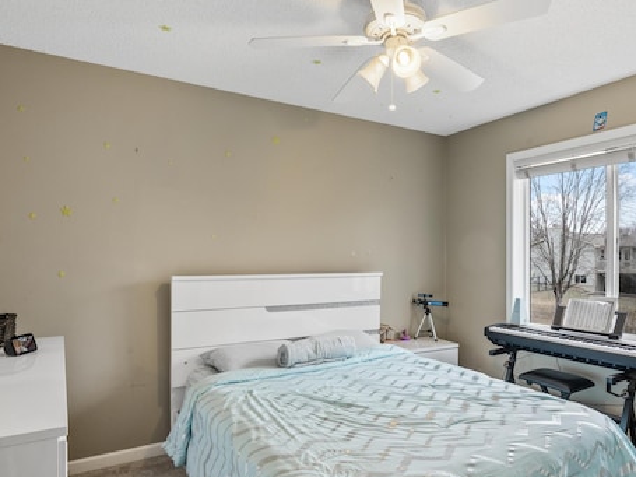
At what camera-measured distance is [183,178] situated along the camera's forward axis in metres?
3.32

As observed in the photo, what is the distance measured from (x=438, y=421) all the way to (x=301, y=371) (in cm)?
106

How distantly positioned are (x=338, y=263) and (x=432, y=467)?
95.9 inches

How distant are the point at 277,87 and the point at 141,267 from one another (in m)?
1.54

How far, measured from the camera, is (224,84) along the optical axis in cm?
334

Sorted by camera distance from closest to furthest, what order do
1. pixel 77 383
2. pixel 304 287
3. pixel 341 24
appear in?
pixel 341 24
pixel 77 383
pixel 304 287

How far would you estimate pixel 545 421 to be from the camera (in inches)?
73.3

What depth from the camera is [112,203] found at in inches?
123

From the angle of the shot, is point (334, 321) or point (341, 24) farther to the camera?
point (334, 321)

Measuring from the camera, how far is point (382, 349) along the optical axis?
3.24 m

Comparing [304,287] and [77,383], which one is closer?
[77,383]

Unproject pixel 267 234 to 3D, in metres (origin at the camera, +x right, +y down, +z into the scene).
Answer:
(-0.37, -0.03, 3.58)

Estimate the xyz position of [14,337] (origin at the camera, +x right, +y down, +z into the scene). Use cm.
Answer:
(-144, 48, 237)

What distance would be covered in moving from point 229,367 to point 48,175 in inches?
62.7

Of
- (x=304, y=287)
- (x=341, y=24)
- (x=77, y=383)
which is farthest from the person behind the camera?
(x=304, y=287)

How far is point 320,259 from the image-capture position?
12.4 ft

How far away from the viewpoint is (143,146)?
3.22 metres

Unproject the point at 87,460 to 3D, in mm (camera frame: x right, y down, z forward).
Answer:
(-1409, 1378, 2974)

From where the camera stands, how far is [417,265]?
4.26 metres

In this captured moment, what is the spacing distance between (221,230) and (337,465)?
84.8 inches

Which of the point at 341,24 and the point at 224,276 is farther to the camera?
the point at 224,276

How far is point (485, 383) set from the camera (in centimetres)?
247

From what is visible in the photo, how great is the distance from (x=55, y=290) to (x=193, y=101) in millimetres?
1511
